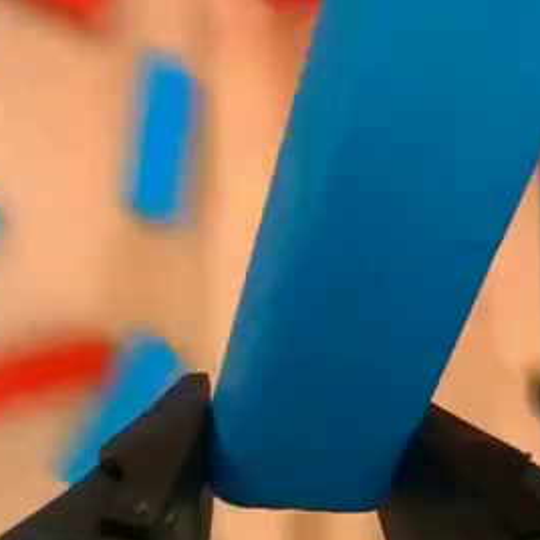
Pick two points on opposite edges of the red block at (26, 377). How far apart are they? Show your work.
Actual size ≈ 2.2 cm
Opposite edges: (19, 348), (32, 397)
Apparent size = √((32 − 19)² + (397 − 348)²) = 51 px
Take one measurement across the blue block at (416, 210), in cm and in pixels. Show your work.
Actual size ≈ 2.6 cm
Opposite edges: (282, 149), (496, 247)
Apparent size = √((496 − 282)² + (247 − 149)²) = 235 px
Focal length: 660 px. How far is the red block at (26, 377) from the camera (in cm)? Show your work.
Depth = focal length × actual size / apparent size = 660 × 2.2 / 51 = 28.5 cm
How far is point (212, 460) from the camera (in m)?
0.089
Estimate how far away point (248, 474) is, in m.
0.086
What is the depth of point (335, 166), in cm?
6.7
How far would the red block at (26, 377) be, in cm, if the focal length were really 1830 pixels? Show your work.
Depth = focal length × actual size / apparent size = 1830 × 2.2 / 51 = 78.9 cm
